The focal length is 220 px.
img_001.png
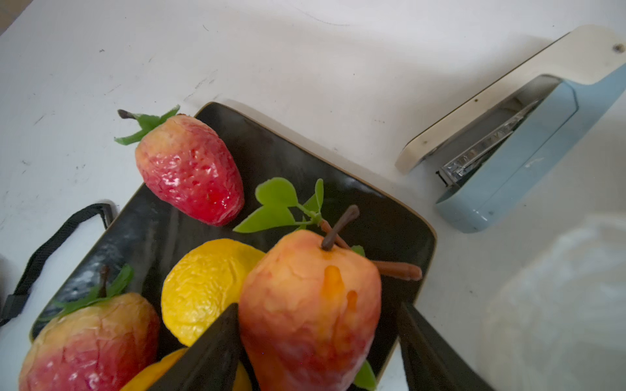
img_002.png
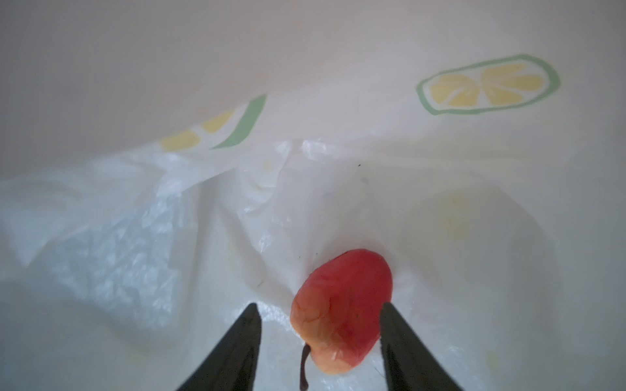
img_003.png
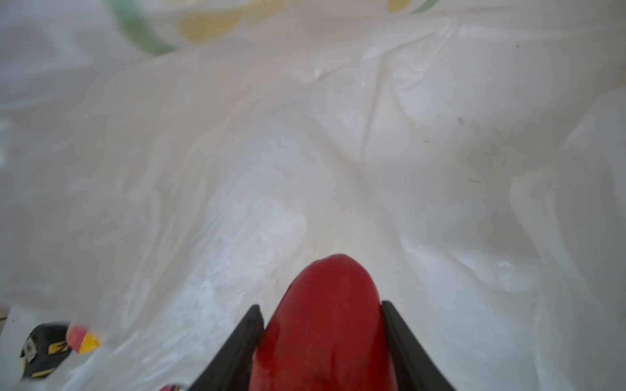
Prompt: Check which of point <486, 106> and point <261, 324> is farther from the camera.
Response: Point <486, 106>

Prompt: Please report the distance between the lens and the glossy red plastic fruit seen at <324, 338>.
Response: 7.0 centimeters

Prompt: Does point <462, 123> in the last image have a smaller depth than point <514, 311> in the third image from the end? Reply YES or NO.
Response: NO

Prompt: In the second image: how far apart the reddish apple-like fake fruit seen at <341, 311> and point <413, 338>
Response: 6.6 centimeters

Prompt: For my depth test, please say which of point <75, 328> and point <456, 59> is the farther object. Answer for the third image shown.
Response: Point <75, 328>

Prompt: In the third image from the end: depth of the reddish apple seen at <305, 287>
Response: 7.2 centimeters

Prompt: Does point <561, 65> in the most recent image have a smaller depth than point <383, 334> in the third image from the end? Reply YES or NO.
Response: NO

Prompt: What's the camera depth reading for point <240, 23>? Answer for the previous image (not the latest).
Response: 25.6 centimeters

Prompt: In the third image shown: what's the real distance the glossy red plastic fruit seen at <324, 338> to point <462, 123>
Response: 21.7 centimeters

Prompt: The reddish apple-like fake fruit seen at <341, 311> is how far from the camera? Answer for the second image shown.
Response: 13.2 centimeters

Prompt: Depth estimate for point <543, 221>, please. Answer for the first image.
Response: 15.2 centimeters

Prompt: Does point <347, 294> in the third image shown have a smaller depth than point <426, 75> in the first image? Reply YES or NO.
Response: YES

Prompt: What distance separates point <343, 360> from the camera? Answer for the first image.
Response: 7.0 centimeters

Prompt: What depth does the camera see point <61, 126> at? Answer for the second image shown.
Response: 23.7 centimeters

